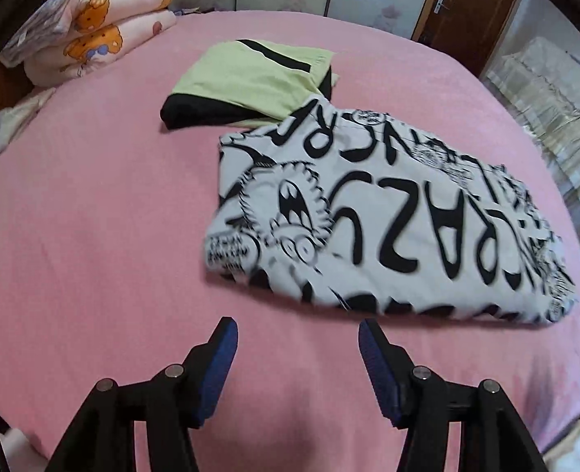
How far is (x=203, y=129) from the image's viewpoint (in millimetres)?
326

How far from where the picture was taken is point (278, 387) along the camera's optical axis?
168 millimetres

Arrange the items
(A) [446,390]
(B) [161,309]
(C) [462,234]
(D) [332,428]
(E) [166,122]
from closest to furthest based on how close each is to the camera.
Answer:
(A) [446,390]
(D) [332,428]
(B) [161,309]
(C) [462,234]
(E) [166,122]

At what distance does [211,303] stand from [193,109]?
284mm

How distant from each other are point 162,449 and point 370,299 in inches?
7.73

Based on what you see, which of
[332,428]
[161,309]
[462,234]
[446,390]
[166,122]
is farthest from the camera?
[166,122]

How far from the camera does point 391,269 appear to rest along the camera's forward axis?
8.65 inches

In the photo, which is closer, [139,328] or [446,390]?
[446,390]

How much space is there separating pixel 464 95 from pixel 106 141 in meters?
0.952

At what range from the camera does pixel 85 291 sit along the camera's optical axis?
0.179m

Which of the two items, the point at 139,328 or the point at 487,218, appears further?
the point at 487,218

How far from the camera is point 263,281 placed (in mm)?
205

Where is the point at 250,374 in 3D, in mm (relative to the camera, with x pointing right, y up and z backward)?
(-31, -107, -172)

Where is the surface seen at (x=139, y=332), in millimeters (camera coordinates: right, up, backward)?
(-129, -79, -175)

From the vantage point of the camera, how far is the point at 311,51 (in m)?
0.406

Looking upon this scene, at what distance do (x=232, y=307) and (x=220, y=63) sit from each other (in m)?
0.415

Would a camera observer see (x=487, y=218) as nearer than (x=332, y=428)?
No

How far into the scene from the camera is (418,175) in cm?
26.6

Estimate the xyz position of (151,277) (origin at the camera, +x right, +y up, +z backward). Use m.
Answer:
(-0.128, -0.036, -0.203)

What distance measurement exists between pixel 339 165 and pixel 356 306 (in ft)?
0.523

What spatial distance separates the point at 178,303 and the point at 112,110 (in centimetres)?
44.0

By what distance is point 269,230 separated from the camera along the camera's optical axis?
222 millimetres

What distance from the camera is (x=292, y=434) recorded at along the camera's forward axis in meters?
0.151
